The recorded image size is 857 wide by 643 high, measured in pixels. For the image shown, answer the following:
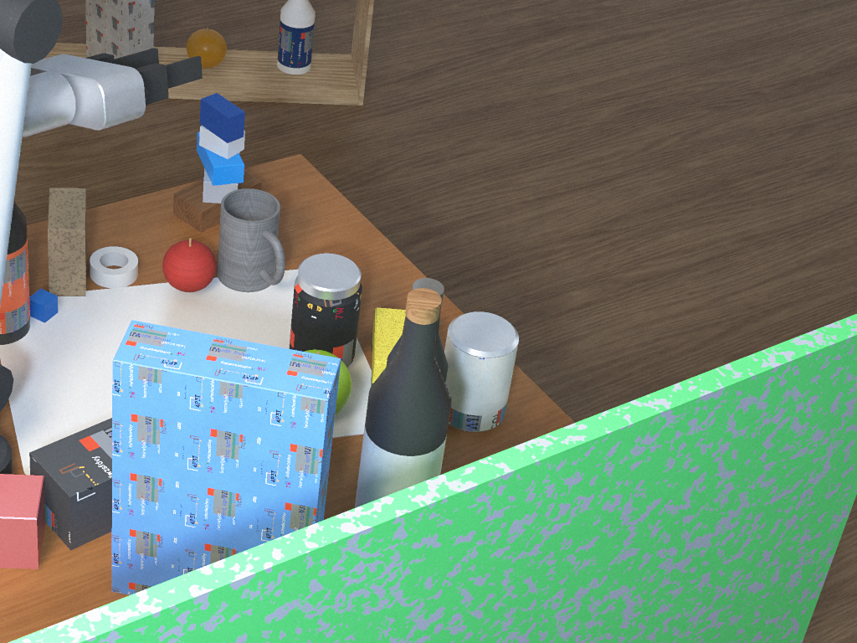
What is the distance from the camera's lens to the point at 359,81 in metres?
3.47

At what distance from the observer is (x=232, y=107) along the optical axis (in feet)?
6.59

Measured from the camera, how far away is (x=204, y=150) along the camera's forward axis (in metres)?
2.05

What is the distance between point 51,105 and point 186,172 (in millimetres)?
1675

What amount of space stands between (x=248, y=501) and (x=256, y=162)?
1837 millimetres

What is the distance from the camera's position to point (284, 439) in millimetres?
1457

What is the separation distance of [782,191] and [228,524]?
2.12 metres

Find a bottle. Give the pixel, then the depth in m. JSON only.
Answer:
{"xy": [407, 409], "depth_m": 1.545}

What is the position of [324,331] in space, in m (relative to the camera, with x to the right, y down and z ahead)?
(-0.110, 0.010, 1.834)

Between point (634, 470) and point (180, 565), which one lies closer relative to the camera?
point (634, 470)

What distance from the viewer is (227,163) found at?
202.4cm

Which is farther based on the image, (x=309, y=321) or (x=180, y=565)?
(x=309, y=321)

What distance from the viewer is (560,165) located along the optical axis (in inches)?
133.49

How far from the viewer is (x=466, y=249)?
123.32 inches

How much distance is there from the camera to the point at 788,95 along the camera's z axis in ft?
12.18

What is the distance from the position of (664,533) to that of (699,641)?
196 mm

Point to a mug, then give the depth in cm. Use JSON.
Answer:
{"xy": [249, 241], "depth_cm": 193.2}

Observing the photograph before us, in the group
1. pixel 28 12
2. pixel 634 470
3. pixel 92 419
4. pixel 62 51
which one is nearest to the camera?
pixel 634 470

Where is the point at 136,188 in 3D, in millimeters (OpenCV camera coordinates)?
(-531, -241, 3164)
